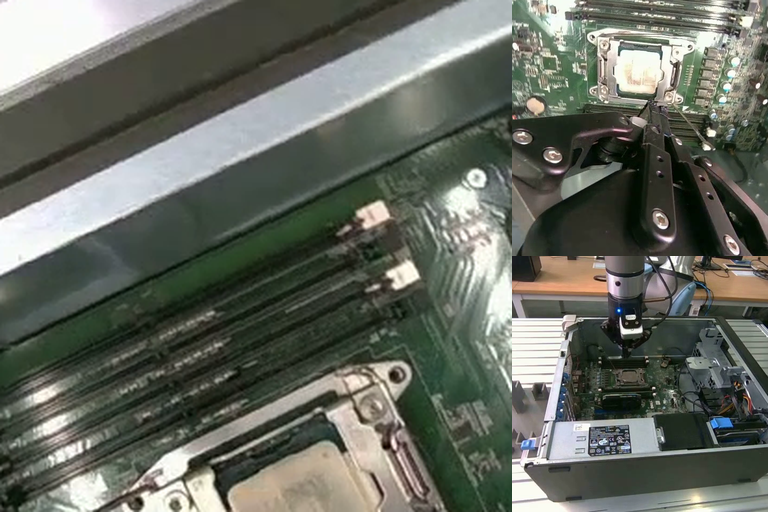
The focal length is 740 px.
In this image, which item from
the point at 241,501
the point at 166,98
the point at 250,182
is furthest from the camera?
the point at 241,501

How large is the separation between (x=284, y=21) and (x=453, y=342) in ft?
0.555

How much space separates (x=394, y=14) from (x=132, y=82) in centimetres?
3.4

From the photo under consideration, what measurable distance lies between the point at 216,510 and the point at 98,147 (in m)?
0.162

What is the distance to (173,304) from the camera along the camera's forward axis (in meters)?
0.237

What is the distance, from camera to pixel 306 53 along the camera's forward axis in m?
0.095

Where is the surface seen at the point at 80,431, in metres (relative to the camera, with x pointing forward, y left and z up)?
(0.232, 0.056, -0.056)

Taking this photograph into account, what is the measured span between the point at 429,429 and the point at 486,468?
0.074 feet

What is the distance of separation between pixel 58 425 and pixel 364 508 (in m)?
0.100

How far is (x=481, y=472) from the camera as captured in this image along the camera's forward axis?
9.33 inches

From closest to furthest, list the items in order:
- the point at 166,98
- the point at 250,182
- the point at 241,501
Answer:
the point at 166,98 → the point at 250,182 → the point at 241,501

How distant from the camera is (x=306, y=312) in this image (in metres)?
0.236

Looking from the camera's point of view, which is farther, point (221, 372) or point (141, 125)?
point (221, 372)

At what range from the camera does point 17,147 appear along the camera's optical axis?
9.1cm

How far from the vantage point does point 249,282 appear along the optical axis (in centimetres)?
23.7

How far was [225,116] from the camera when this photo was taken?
93 mm

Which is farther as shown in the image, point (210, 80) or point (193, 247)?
point (193, 247)

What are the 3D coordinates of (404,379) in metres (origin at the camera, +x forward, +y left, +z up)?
(0.239, -0.048, -0.040)

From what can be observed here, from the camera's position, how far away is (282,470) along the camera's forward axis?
22.6 cm

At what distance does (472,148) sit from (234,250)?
0.282ft

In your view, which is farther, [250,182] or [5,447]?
[5,447]

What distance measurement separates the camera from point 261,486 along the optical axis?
0.225m

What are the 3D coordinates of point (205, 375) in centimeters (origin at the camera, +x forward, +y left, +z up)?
(23.5, 1.6, -3.9)
